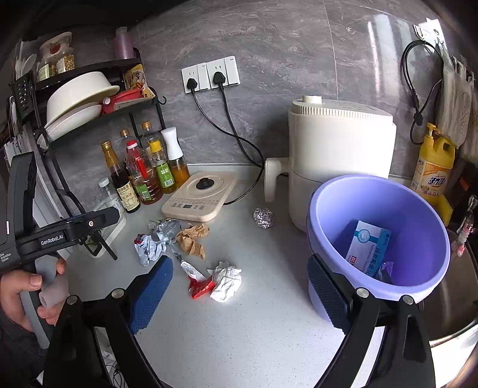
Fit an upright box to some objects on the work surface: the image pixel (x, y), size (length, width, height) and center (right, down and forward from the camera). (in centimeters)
1. crumpled white paper: [227, 279], [8.1, 4.7, 2.4], [-2.1, 14.5, 29.2] cm
2. red wrapper: [197, 289], [5.1, 3.7, 2.2], [-6.8, 16.2, 28.1] cm
3. crumpled brown paper: [186, 238], [7.2, 6.4, 3.7], [-9.9, 10.0, 37.0] cm
4. crumpled foil ball: [263, 217], [3.6, 3.0, 3.8], [5.4, 5.5, 39.7] cm

